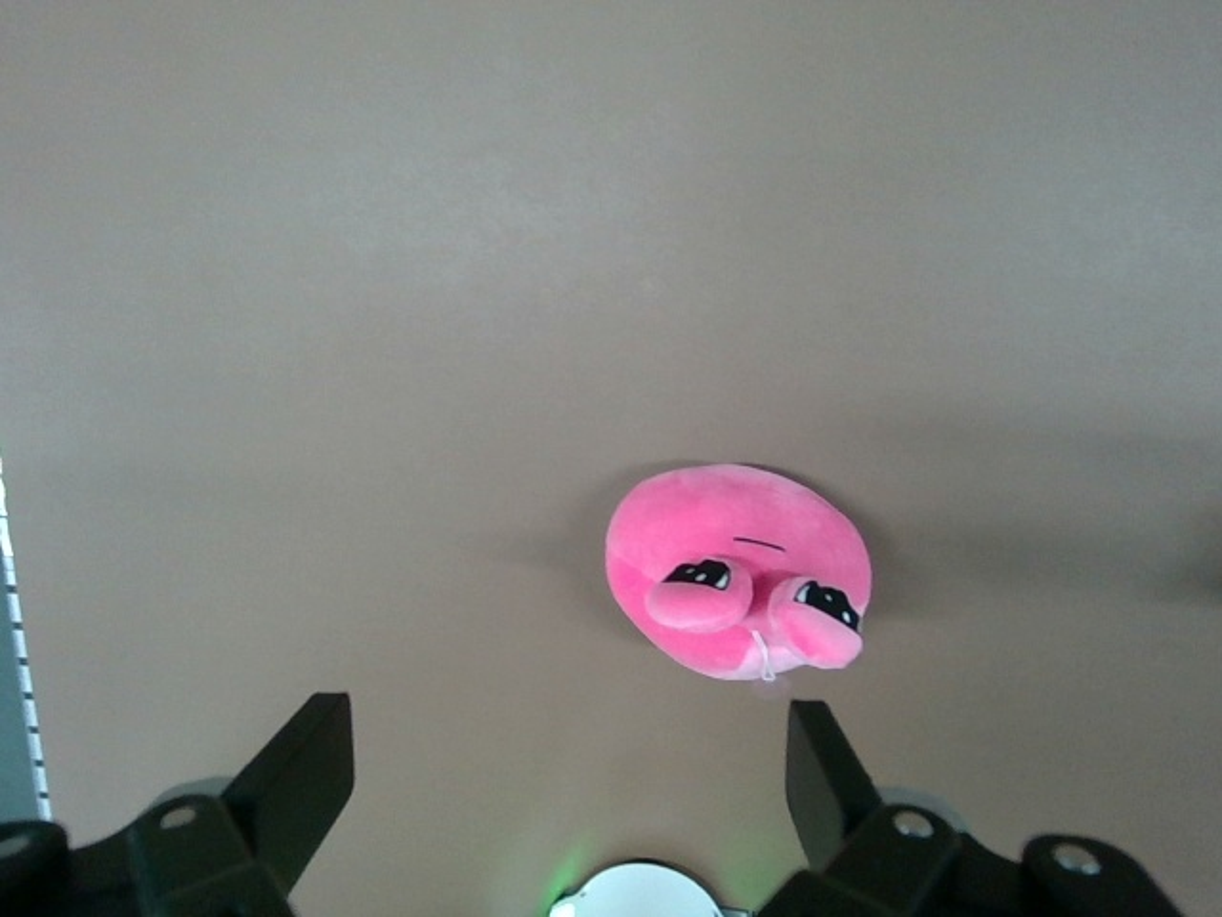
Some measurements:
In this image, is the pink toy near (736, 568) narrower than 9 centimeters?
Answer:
No.
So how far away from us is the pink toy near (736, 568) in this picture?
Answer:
About 44.4 centimeters.
